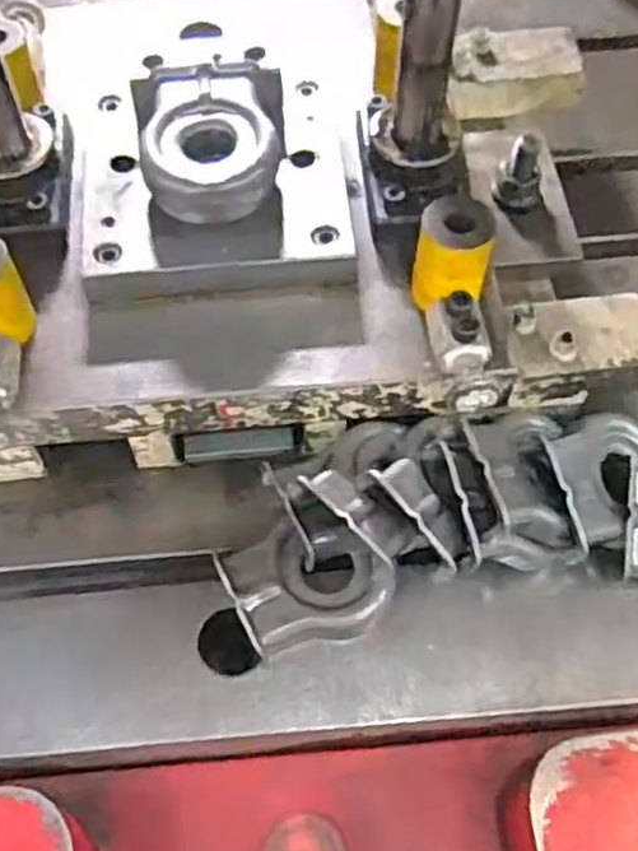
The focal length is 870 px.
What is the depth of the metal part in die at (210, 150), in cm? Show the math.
Endpoints: (210, 75), (210, 227)
Real size ≈ 11.5 cm
Size in pixels = 227 − 75 = 152 px
Distance = focal length × real size / size in pixels = 870 × 11.5 / 152 = 65.8 cm
